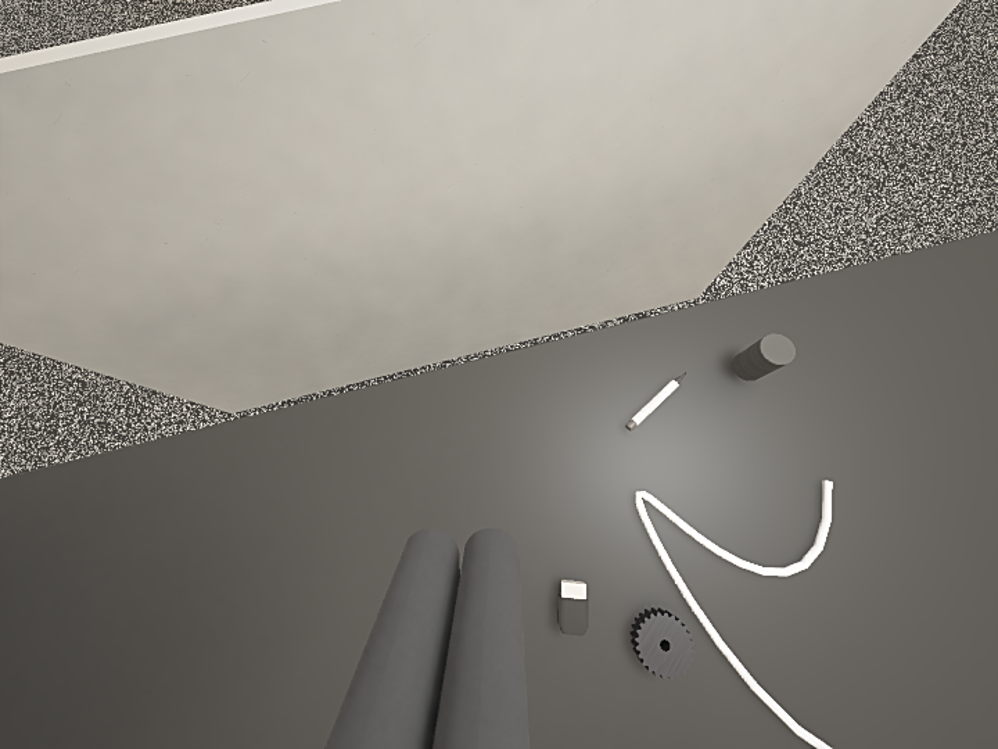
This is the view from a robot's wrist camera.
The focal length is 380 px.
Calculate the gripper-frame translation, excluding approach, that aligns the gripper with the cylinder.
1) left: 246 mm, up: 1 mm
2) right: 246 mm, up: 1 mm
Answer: 2) right: 246 mm, up: 1 mm
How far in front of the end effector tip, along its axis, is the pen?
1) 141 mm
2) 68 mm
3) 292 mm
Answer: 3) 292 mm
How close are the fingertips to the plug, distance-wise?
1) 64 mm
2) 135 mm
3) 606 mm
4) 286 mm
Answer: 4) 286 mm
